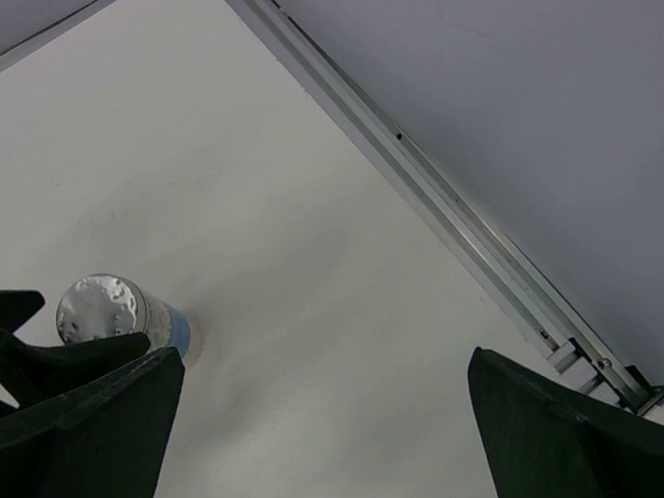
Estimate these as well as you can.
Q1. What is the current distance between the fingertips and the lone jar at (100, 309)?
A1. 21.8 centimeters

